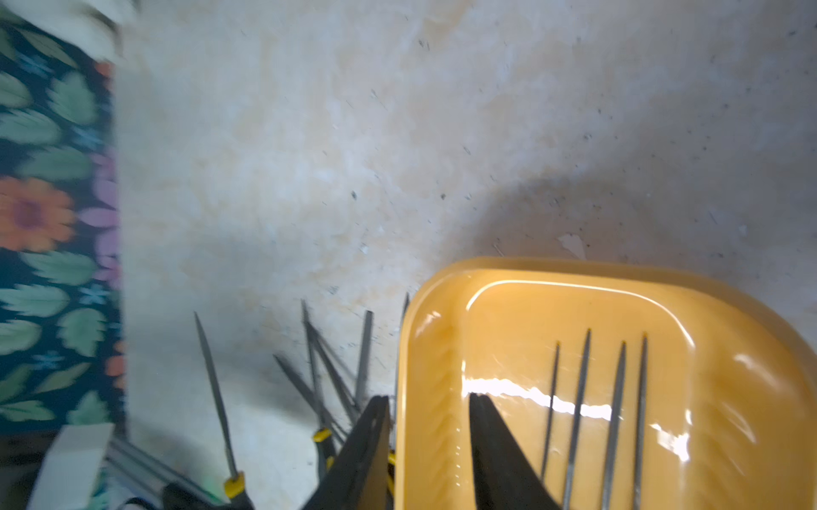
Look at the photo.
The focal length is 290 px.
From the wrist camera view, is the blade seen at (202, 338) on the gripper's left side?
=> Yes
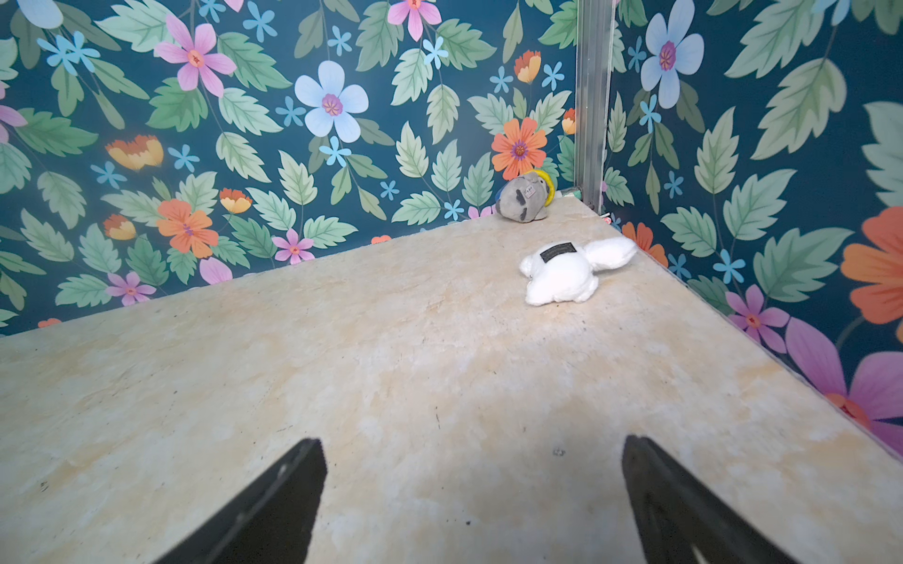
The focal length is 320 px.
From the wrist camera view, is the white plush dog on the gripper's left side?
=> No
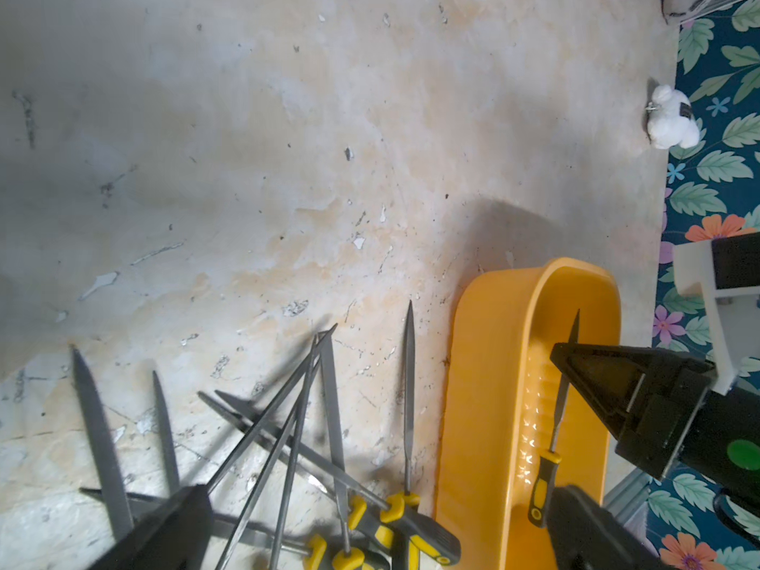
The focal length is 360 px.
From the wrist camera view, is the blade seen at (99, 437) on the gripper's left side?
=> Yes
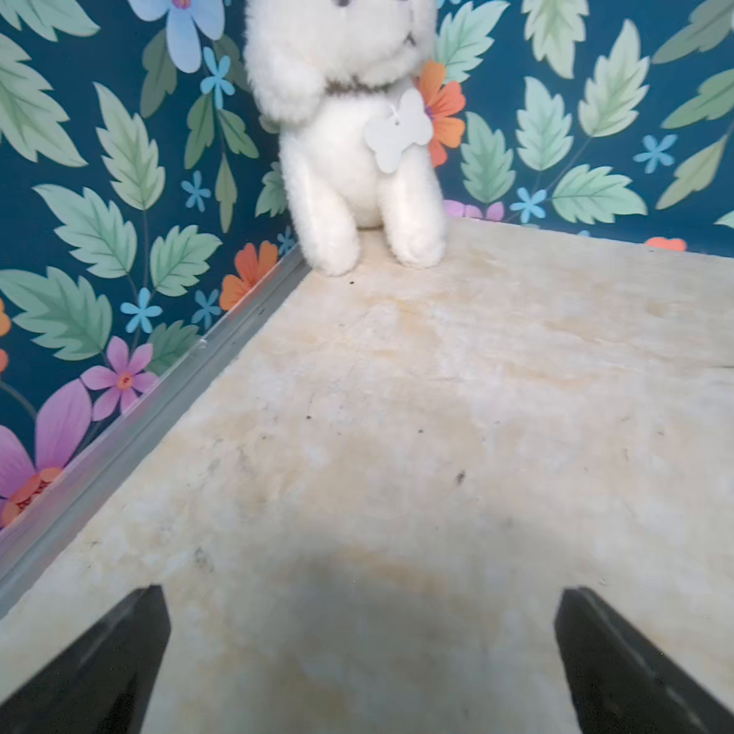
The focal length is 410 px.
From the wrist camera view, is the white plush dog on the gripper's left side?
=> Yes
